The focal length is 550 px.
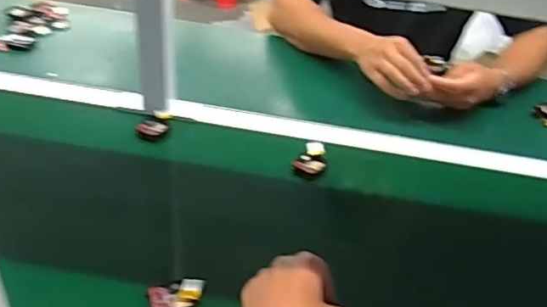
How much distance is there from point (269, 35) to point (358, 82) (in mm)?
208

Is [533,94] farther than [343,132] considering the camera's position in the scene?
Yes

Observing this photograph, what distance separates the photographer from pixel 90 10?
1.058 metres

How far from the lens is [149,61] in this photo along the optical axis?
76.0 centimetres

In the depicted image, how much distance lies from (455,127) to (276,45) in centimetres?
38.0

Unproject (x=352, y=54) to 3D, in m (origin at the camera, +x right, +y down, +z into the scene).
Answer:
(0.128, -0.160, 0.893)

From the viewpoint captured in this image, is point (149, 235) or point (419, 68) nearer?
point (419, 68)

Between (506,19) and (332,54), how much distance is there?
41.6cm

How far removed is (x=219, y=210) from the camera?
947 mm

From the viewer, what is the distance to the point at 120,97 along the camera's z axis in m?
0.824

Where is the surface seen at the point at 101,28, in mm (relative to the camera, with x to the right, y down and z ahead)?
(-313, -228, 1027)

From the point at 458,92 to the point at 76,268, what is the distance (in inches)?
26.56

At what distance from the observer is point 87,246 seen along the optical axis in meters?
0.925

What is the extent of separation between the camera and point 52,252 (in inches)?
35.78

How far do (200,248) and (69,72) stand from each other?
1.238 feet

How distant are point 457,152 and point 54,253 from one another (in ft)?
2.169

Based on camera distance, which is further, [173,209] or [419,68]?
[173,209]

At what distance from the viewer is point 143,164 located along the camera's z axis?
2.954 ft

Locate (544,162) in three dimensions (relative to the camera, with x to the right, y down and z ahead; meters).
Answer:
(0.400, 0.013, 0.800)

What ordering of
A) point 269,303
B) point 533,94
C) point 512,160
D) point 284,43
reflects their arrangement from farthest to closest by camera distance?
point 284,43, point 533,94, point 512,160, point 269,303

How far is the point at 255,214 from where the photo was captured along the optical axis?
3.116ft

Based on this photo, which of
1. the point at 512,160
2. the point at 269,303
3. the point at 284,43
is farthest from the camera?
the point at 284,43

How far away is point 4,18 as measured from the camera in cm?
100.9
